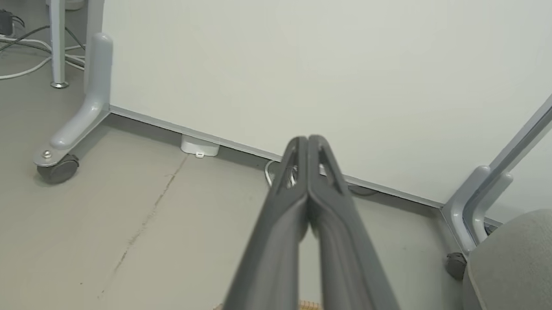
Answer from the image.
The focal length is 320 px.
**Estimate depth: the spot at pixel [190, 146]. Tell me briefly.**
Maybe 839 millimetres.

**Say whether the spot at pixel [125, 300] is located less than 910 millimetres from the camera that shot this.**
yep

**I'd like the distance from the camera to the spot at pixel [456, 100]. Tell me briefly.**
677 millimetres, roughly.

